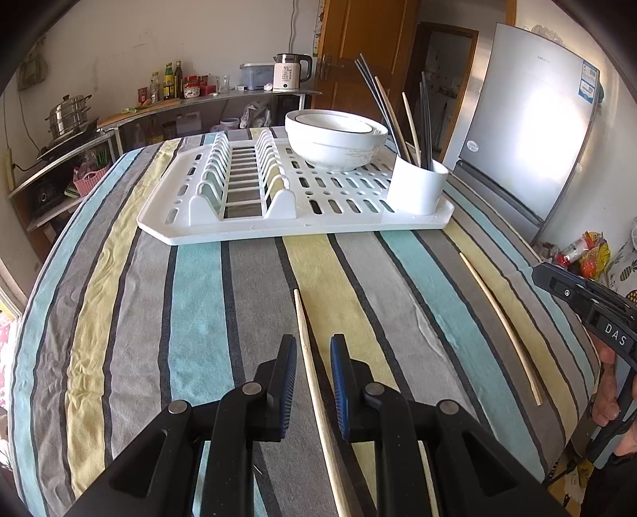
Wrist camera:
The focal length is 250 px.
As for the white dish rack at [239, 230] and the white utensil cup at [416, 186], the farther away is the white utensil cup.
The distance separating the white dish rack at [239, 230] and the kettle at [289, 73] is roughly 1277 mm.
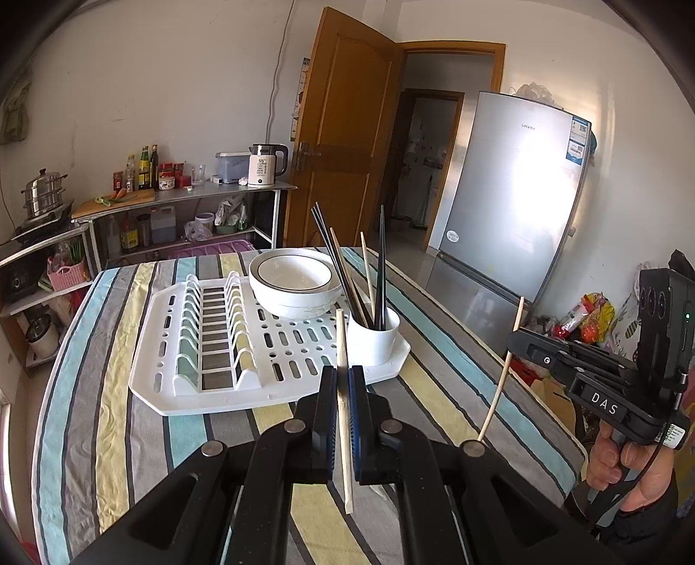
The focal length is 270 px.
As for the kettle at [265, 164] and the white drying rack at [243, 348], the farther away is the kettle.
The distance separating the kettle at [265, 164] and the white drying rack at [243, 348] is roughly 1210 mm.
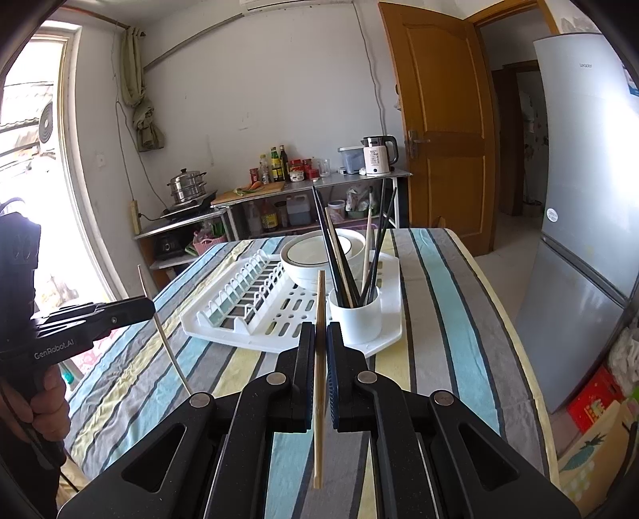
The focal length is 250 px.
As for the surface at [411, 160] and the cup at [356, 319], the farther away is the surface at [411, 160].
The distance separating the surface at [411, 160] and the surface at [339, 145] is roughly 549 mm.
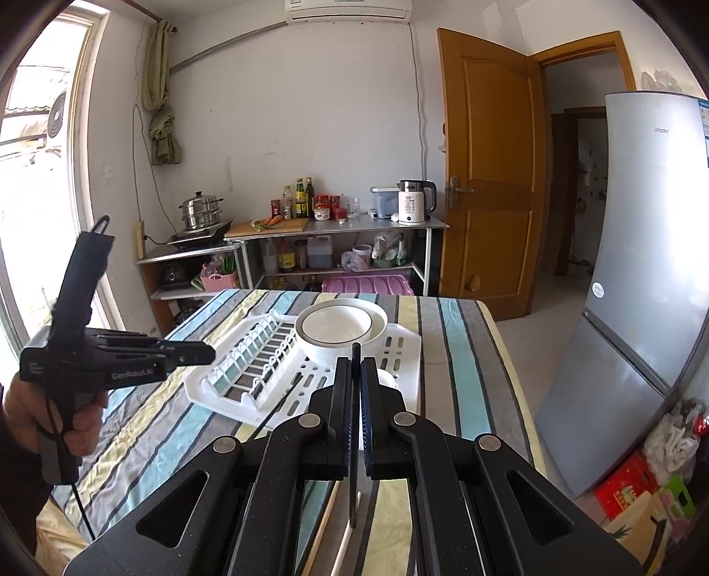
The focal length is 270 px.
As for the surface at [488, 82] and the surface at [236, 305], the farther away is the surface at [488, 82].
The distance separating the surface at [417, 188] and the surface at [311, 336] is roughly 1143 mm.
